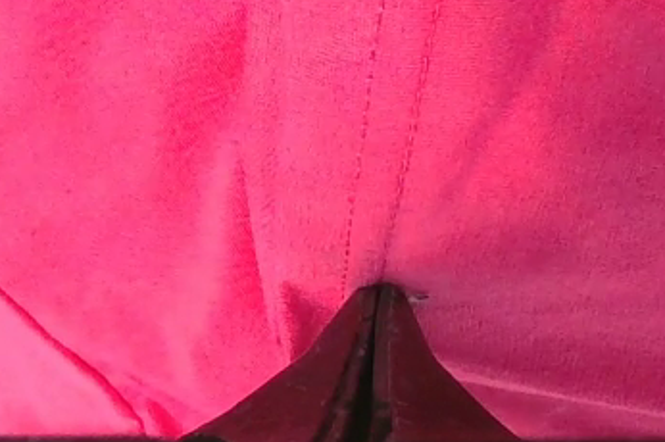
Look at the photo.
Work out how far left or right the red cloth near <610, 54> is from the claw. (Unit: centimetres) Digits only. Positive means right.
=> 3.4
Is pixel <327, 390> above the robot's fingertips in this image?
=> no
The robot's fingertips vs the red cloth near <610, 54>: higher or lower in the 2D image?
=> lower
